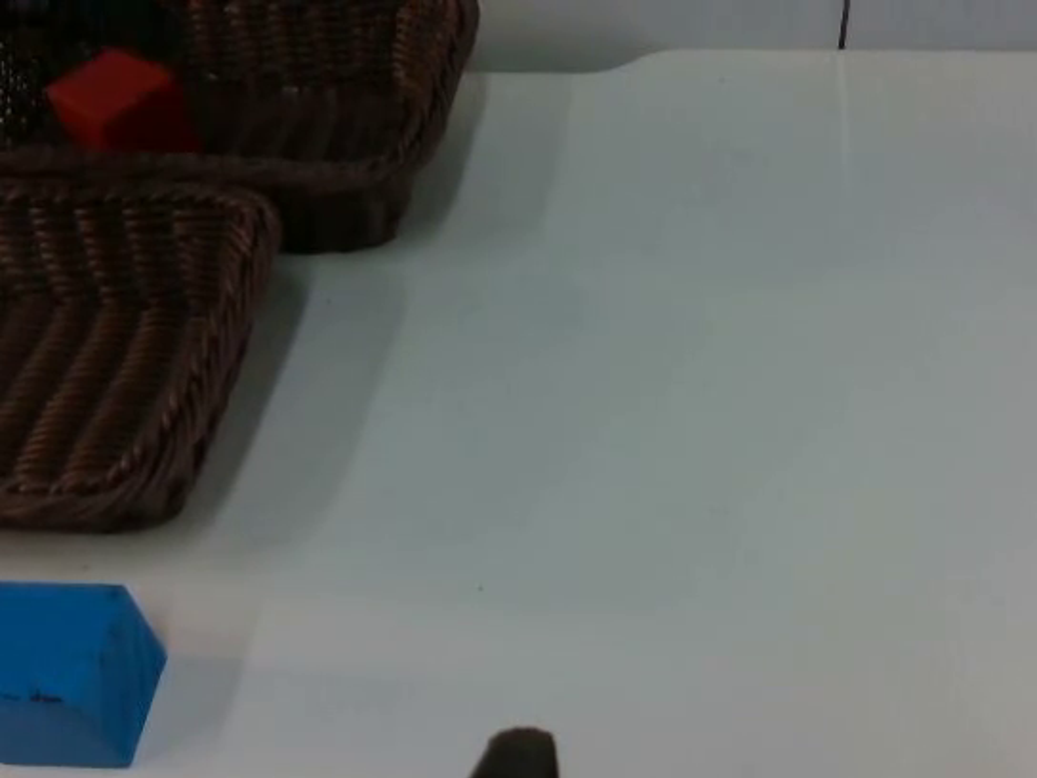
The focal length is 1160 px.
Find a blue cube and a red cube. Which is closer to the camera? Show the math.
Blue cube: at (82, 658), depth ≈ 40.4 cm
Red cube: at (121, 103), depth ≈ 59.1 cm
Comparison: 40.4 < 59.1
Closer: blue cube
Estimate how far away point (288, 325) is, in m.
0.58
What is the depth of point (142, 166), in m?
0.56
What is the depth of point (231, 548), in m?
0.49
